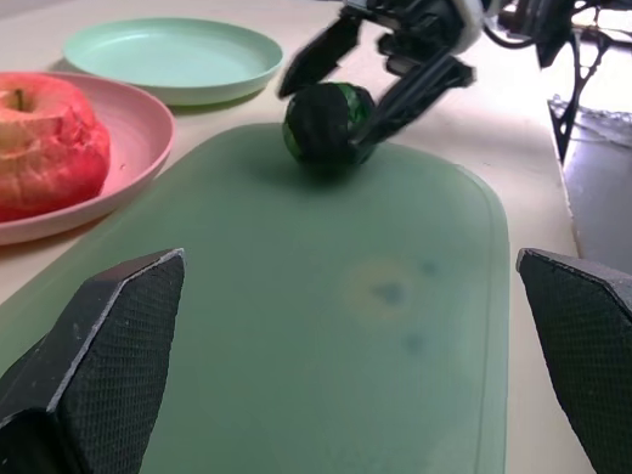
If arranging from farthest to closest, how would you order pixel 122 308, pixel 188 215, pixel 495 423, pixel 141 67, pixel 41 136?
pixel 141 67 > pixel 188 215 > pixel 41 136 > pixel 495 423 > pixel 122 308

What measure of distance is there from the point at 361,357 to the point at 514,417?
0.06 metres

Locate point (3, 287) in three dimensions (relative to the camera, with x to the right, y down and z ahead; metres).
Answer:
(-0.145, 0.023, 0.219)

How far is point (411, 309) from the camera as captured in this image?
0.749 feet

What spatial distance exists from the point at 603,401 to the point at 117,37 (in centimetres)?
53.3

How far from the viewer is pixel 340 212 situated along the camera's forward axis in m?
0.28

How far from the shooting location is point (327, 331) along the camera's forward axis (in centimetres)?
21.4

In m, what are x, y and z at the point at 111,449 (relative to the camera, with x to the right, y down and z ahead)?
(-0.029, 0.030, 0.067)

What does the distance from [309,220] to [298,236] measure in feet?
0.05

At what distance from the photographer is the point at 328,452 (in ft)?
0.56

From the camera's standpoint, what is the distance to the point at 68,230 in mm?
252

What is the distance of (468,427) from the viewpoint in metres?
0.18

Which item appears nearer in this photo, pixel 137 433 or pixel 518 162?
pixel 137 433

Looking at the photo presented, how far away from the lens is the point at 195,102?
377 mm

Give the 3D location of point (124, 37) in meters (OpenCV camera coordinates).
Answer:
(-0.199, -0.208, 0.487)

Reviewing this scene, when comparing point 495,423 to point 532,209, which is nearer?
point 495,423

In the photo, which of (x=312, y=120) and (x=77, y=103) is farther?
(x=312, y=120)

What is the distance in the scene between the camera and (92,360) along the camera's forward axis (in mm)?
63

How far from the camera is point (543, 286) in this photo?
8.8 cm

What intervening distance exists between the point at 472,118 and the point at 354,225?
200 mm

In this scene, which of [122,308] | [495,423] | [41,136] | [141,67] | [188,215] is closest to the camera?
[122,308]

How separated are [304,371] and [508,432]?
0.265ft

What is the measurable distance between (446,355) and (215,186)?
0.551 feet
